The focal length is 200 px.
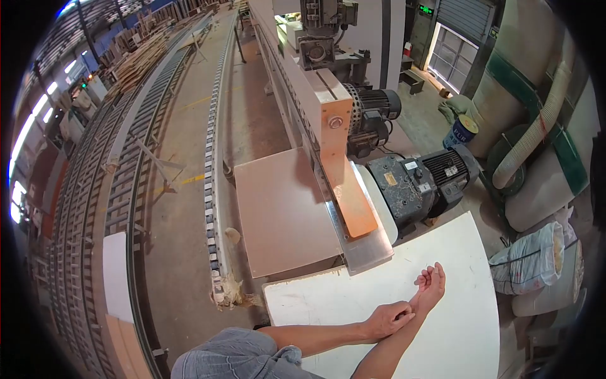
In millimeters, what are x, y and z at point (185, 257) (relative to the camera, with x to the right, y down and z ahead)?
(-1020, 639, 1294)

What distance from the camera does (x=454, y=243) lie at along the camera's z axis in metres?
0.49

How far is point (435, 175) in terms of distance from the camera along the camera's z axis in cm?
66.1

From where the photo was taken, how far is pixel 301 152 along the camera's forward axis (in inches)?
26.60

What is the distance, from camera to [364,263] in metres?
0.48

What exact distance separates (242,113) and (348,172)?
7.084 feet

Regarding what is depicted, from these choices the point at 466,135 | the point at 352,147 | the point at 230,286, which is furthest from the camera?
the point at 466,135

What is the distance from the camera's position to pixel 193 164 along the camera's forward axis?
2.10m

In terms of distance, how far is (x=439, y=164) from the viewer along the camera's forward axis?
0.68 metres

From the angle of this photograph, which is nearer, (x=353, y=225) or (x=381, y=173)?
(x=353, y=225)

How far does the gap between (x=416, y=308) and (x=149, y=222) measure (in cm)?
241.4

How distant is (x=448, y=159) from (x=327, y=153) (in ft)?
1.86

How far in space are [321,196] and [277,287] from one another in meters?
0.30

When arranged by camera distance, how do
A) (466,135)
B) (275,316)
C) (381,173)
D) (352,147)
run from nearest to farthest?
(275,316)
(381,173)
(352,147)
(466,135)

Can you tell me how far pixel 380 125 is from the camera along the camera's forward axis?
746mm

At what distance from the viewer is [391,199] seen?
1.950 ft

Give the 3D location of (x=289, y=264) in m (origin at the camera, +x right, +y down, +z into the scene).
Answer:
(-0.055, 0.231, 0.506)

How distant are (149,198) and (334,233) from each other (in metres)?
2.32

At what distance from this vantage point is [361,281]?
0.47 meters

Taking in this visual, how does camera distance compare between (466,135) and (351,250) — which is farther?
(466,135)

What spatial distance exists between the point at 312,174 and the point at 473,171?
0.76 meters

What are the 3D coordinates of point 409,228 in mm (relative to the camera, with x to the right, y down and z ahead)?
(475, 223, 812)

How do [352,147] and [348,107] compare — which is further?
[352,147]
